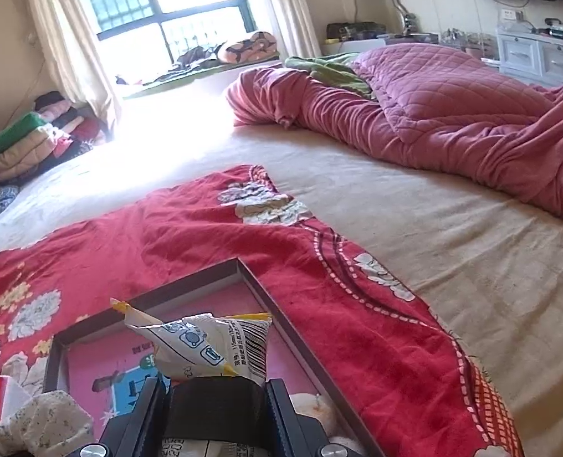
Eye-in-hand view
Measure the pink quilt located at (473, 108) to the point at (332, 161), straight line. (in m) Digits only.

0.316

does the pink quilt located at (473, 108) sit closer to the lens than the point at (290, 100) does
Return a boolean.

true

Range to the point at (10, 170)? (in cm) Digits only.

147.5

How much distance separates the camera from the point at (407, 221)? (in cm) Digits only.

42.9

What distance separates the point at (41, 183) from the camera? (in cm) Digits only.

132.3

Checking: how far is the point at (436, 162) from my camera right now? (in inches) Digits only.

21.5

